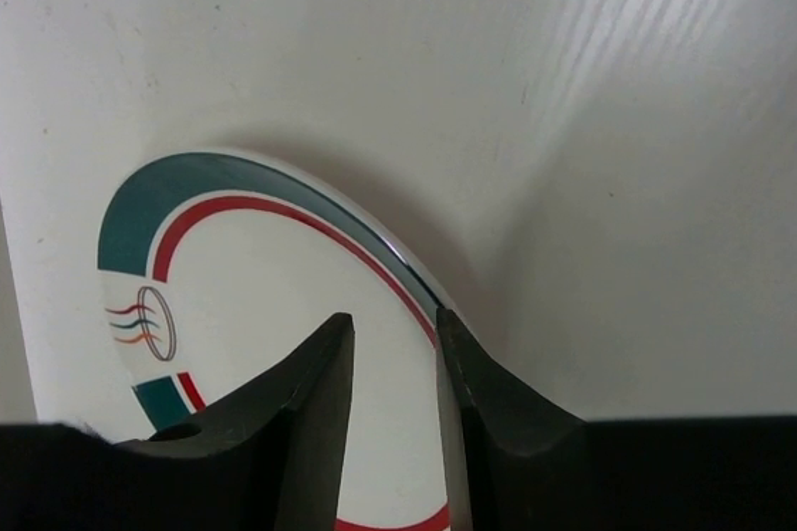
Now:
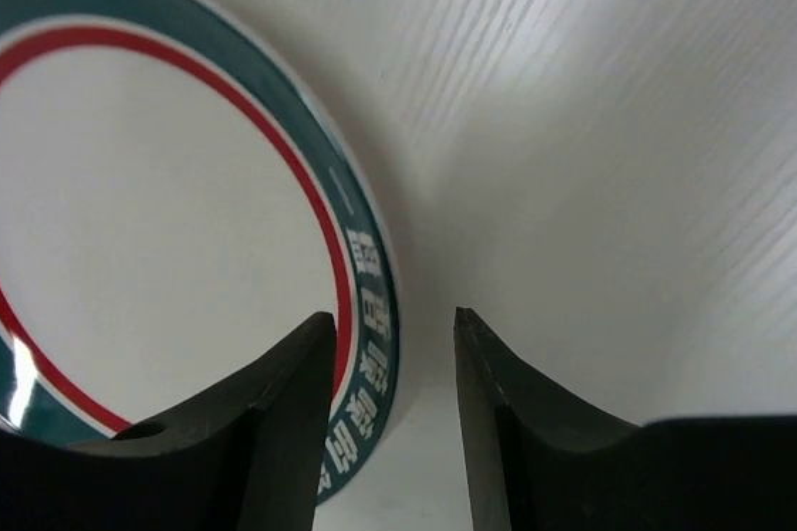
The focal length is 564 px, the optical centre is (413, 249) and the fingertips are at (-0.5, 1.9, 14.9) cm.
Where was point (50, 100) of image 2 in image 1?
[216, 246]
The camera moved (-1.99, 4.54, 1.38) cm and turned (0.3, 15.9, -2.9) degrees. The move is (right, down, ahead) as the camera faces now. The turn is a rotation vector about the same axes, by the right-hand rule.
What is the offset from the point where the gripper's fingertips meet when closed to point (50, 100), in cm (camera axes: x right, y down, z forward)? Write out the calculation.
Same point in image 1: (216, 246)
Lens distortion: small
Corrected for the turn = (216, 246) rotated by (-0.3, -15.9, 2.9) degrees = (16, 233)
Disparity in y = 233 − 100 = 133 px
Pixels from centre = 233 − 249 = -16 px
Depth = (focal length × move down − pixels from centre × move ahead) ÷ disparity = (564 × 4.54 − (-16) × 1.38) ÷ 133 = (2560.56 − (-22.08)) ÷ 133 = 2582.64 ÷ 133 = 19.4 cm
Right of the camera ≈ -12.7 cm
Down from the camera ≈ -5.2 cm
Offset = (right, down, depth) − fingertips = (-12.7, -5.2, 19.4) − (-0.5, 1.9, 14.9) = (-12.2, -7.1, 4.5) cm
Between the fingers? no
